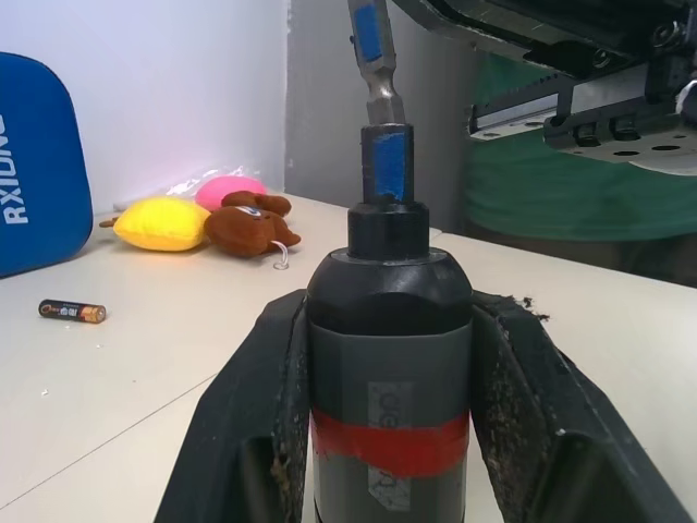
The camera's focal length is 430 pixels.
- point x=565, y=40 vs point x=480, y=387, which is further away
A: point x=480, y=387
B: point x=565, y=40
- B
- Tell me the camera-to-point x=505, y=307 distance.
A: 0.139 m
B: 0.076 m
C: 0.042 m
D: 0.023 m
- B
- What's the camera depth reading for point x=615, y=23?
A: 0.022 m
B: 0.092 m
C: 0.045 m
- B
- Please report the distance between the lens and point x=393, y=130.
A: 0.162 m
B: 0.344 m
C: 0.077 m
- C
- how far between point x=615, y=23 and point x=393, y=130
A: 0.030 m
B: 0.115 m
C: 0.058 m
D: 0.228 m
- C
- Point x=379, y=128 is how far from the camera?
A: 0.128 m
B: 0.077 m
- B
